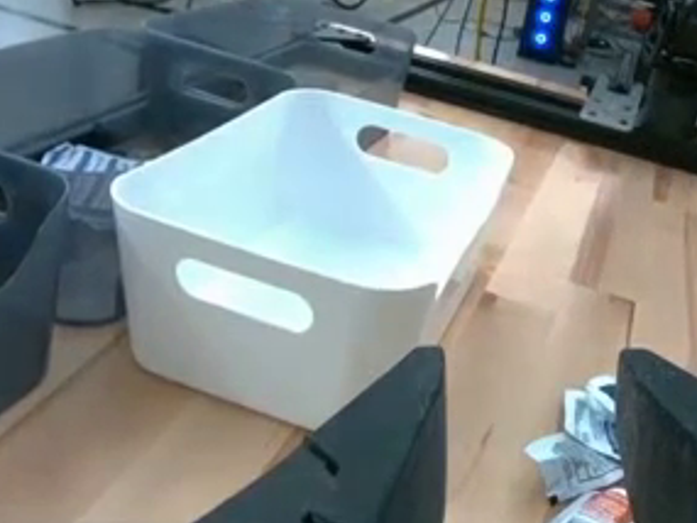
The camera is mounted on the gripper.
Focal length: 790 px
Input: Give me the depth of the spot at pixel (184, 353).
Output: 340 mm
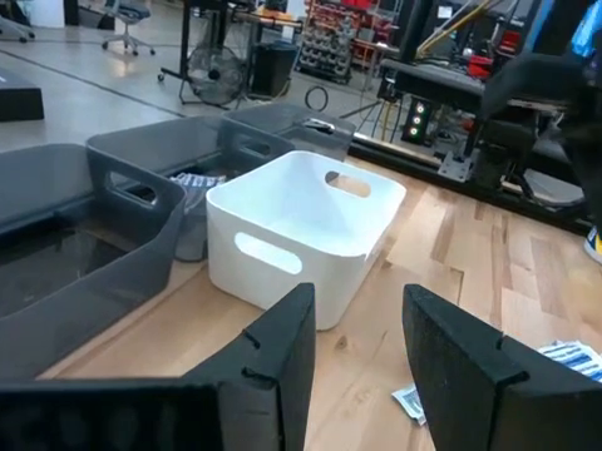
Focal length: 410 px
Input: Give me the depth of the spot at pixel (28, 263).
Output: 337 mm
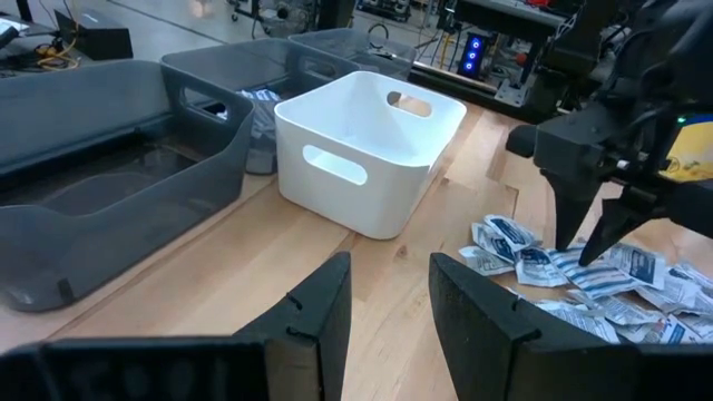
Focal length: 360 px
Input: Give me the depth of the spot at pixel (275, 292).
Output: 250 mm
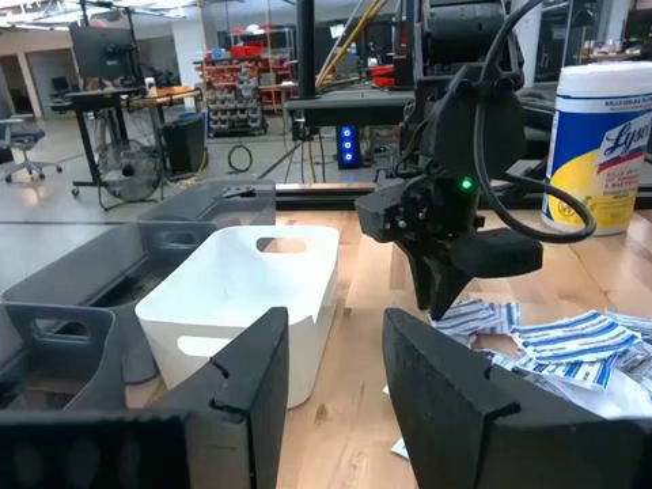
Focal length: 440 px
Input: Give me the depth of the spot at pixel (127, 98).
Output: 3664 mm
